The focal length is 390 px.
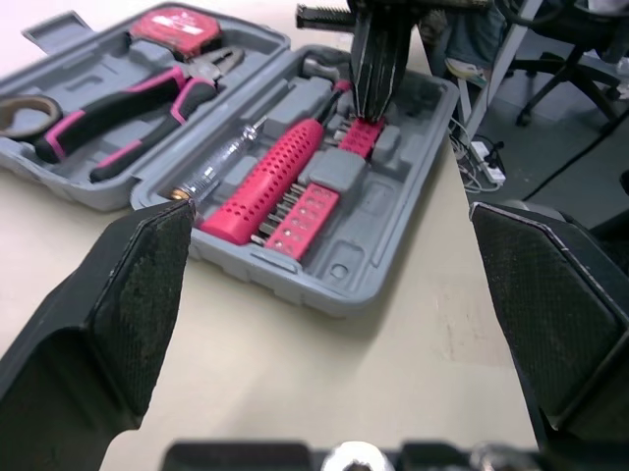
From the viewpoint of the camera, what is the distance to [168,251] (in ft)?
0.265

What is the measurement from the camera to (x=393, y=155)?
0.771 feet

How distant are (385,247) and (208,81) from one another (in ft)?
0.545

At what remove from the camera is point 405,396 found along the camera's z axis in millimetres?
153

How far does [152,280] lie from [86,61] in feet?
0.887

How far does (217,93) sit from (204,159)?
0.206 feet

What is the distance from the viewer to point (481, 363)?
0.545ft

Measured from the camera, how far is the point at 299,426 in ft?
0.471

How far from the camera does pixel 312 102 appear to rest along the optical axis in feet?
0.829

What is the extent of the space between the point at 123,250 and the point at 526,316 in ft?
0.250

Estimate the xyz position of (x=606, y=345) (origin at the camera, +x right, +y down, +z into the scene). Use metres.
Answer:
(0.044, 0.017, 0.057)

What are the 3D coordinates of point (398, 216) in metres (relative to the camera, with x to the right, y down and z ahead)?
(0.042, -0.009, 0.194)

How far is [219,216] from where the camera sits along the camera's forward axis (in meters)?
0.182

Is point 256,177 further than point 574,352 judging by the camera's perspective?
Yes

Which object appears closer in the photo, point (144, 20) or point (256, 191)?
point (256, 191)

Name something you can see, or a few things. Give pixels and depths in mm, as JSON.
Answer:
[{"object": "grey tool case", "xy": [335, 279], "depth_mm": 180}]

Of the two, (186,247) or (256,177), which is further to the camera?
(256,177)

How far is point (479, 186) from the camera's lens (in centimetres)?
122.0
